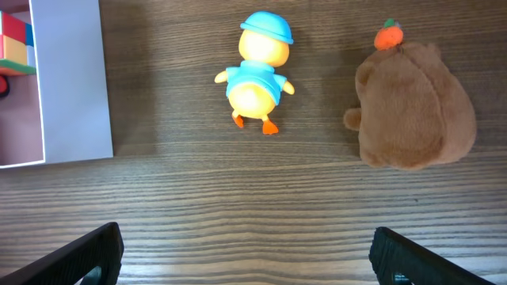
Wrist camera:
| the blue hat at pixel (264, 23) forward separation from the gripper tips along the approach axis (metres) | 0.19 |
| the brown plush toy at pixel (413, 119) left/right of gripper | right |
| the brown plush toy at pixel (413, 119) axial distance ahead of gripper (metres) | 0.11 |
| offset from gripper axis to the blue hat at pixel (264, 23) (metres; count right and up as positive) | [+0.01, +0.07] |
